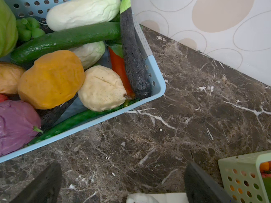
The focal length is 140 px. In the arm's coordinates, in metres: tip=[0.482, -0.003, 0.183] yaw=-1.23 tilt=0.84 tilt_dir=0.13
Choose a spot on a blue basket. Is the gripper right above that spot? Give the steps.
Blue basket: at (158, 90)
Where the gripper would land: (98, 157)
Gap right in the picture ≈ 0.081 m
Gap up in the picture ≈ 0.094 m
Picture right, in the arm's axes = (cos(yaw), sin(yaw)) = (cos(-1.23), sin(-1.23)) = (0.334, -0.942)
Picture up, in the arm's axes = (-sin(yaw), cos(yaw)) = (0.942, 0.334)
Move = gap right · picture right + gap up · picture up = 0.081 · (0.334, -0.942) + 0.094 · (0.942, 0.334) = (0.116, -0.045) m
New position = tip + move = (0.482, -0.003) + (0.116, -0.045) = (0.598, -0.048) m
Length of the move = √(0.116² + (-0.045)²) = 0.124 m
Lined up (within 0.02 m)? 0.124 ≥ 0.02, so no
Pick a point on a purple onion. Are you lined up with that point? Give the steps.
Purple onion: at (3, 127)
Where the gripper would land: (98, 157)
Gap right in the picture ≈ -0.104 m
Gap up in the picture ≈ 0.033 m
Picture right, in the arm's axes = (cos(yaw), sin(yaw)) = (cos(-1.23), sin(-1.23)) = (0.334, -0.942)
Picture up, in the arm's axes = (-sin(yaw), cos(yaw)) = (0.942, 0.334)
Move = gap right · picture right + gap up · picture up = -0.104 · (0.334, -0.942) + 0.033 · (0.942, 0.334) = (-0.004, 0.109) m
New position = tip + move = (0.482, -0.003) + (-0.004, 0.109) = (0.478, 0.106) m
Length of the move = √((-0.004)² + 0.109²) = 0.109 m
Lined up (within 0.02 m)? 0.109 ≥ 0.02, so no
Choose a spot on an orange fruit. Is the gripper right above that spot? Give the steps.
Orange fruit: at (51, 79)
Where the gripper would land: (98, 157)
Gap right in the picture ≈ -0.072 m
Gap up in the picture ≈ 0.088 m
Picture right, in the arm's axes = (cos(yaw), sin(yaw)) = (cos(-1.23), sin(-1.23)) = (0.334, -0.942)
Picture up, in the arm's axes = (-sin(yaw), cos(yaw)) = (0.942, 0.334)
Move = gap right · picture right + gap up · picture up = -0.072 · (0.334, -0.942) + 0.088 · (0.942, 0.334) = (0.059, 0.097) m
New position = tip + move = (0.482, -0.003) + (0.059, 0.097) = (0.541, 0.094) m
Length of the move = √(0.059² + 0.097²) = 0.114 m
Lined up (within 0.02 m)? 0.114 ≥ 0.02, so no
